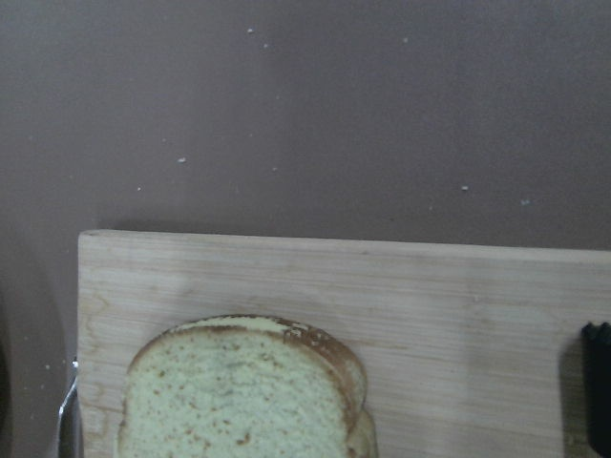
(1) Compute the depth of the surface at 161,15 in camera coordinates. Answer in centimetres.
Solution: Looks like 22.4 centimetres.
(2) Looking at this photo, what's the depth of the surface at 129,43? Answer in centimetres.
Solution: It's roughly 23.1 centimetres from the lens.
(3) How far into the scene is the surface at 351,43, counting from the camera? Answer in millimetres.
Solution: Roughly 193 millimetres.
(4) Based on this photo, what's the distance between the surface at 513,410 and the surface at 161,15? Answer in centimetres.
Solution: Roughly 23.7 centimetres.
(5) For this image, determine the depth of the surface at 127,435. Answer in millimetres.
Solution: 188 millimetres or so.
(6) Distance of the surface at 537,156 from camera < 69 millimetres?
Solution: no
